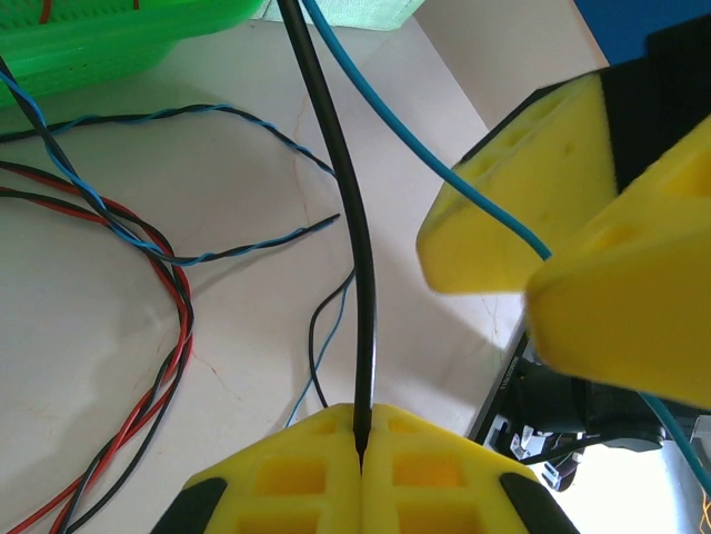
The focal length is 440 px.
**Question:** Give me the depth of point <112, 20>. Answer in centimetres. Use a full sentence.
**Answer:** Seen from the camera, point <112, 20> lies at a depth of 18.4 cm.

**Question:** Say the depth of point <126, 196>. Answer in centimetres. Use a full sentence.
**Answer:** The z-distance from the camera to point <126, 196> is 25.9 cm.

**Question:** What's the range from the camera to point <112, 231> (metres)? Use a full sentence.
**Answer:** In camera coordinates, point <112, 231> has a depth of 0.249 m.

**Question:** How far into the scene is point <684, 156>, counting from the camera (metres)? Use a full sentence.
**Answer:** From the lens, point <684, 156> is about 0.062 m away.

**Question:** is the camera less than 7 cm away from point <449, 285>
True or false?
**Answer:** False.

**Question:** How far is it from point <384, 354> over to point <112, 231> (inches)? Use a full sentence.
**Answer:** From point <384, 354> to point <112, 231> it is 8.2 in.

